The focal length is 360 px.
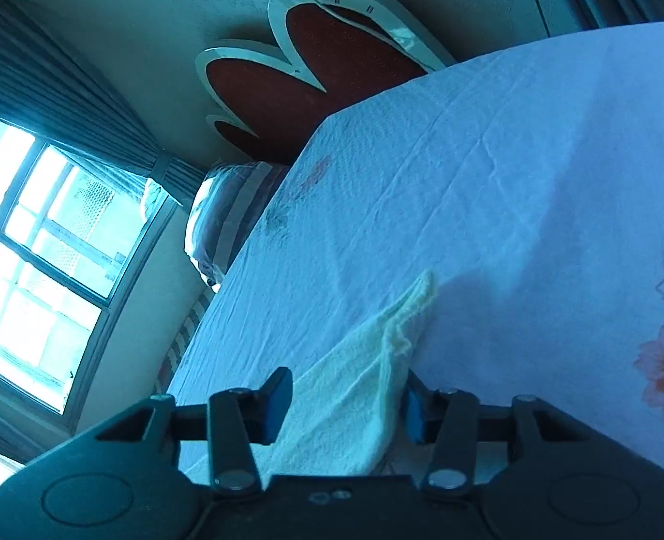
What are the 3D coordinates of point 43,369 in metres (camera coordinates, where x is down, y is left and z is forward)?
(0.612, 1.910, 1.736)

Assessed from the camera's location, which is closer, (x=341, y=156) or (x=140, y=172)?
(x=341, y=156)

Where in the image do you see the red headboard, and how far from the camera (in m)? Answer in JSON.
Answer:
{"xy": [314, 60], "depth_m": 0.822}

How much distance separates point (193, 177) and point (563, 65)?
6.206 ft

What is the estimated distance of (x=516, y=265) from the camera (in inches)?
5.76

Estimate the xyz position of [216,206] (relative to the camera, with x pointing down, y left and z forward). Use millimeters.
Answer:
(-230, 416, 1242)

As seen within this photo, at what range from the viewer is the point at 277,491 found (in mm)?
54

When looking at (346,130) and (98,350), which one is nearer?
(346,130)

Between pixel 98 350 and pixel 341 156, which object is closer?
pixel 341 156

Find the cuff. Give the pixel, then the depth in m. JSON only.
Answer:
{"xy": [413, 311], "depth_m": 0.173}

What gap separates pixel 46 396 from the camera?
172.3cm

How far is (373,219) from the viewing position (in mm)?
274

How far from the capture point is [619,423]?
7.9 centimetres

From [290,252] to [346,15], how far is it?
0.556 metres

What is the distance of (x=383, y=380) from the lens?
163mm

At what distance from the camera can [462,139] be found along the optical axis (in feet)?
0.762

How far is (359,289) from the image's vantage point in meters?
0.238

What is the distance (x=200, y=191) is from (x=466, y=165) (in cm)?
153.1

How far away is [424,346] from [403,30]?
65.9 centimetres
